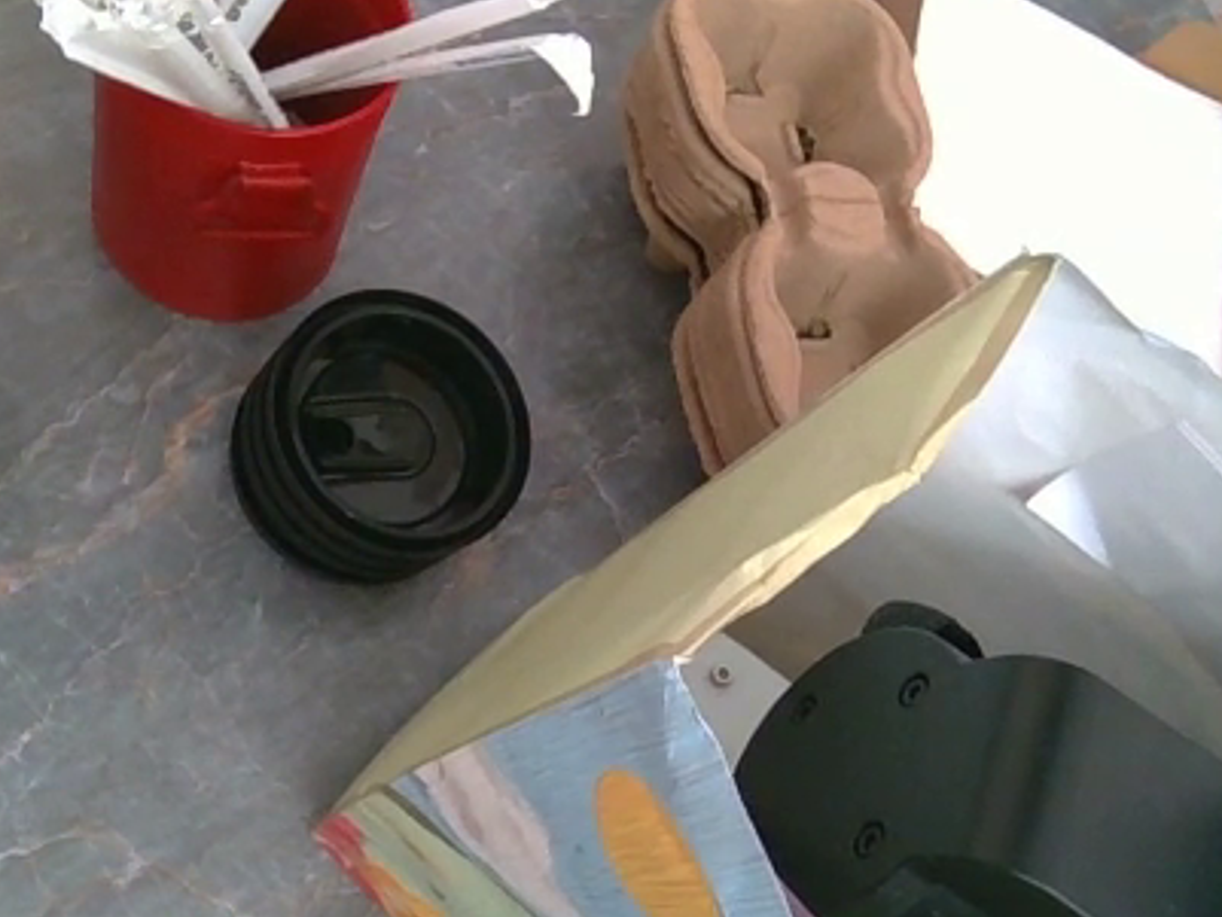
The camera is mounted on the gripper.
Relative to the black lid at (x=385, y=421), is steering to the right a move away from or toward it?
away from
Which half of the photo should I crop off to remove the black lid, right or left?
left
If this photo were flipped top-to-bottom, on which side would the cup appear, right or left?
left
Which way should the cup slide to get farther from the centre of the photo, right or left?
left
